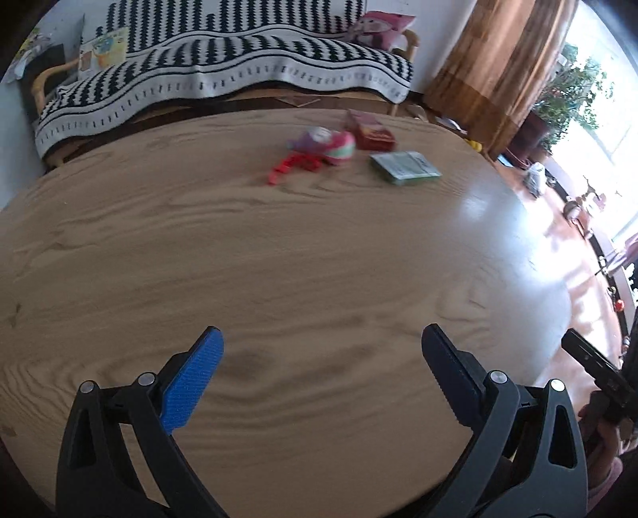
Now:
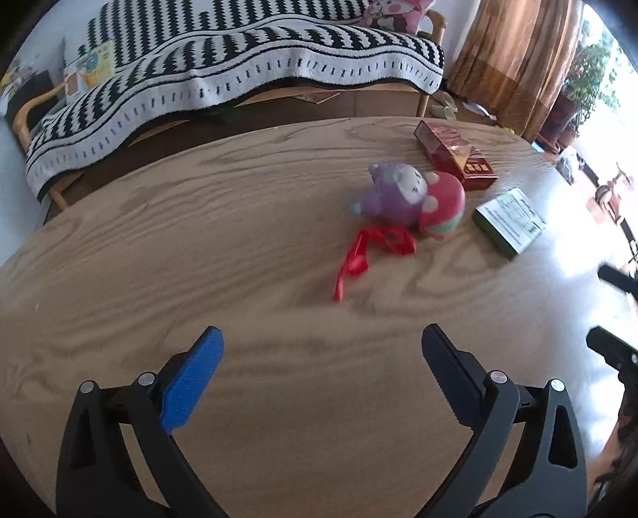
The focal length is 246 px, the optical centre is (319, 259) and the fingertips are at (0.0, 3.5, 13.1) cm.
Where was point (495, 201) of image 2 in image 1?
[390, 154]
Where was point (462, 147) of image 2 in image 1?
[376, 126]
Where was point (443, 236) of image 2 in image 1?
[337, 161]
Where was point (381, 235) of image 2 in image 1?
[300, 158]
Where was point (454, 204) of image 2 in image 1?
[342, 143]
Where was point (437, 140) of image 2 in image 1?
[354, 119]
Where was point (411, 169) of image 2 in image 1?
[322, 128]
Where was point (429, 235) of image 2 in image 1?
[329, 161]
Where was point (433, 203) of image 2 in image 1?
[330, 141]
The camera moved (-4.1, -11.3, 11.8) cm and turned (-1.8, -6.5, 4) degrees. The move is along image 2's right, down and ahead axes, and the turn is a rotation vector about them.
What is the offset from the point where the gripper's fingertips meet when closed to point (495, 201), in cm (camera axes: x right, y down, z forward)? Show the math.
Match in image 1: (390, 154)
Lens distortion: too large to triangulate
Depth: about 18.3 cm
Right of the camera: about 16.5 cm
Down from the camera: about -5.5 cm
Offset = (right, down, depth) - fingertips = (16.5, -5.5, 18.3) - (0.0, 3.5, 13.1) = (16.5, -9.0, 5.2) cm
Is that point where the fingertips would close? no
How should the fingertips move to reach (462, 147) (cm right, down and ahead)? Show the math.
Match in image 1: (376, 126)
Lens distortion: too large to triangulate
Depth: about 20.3 cm
Right of the camera: about 14.8 cm
Down from the camera: about -11.5 cm
Offset = (right, down, depth) - fingertips = (14.8, -11.5, 20.3) - (0.0, 3.5, 13.1) = (14.8, -15.0, 7.2) cm
Is that point where the fingertips would close? no
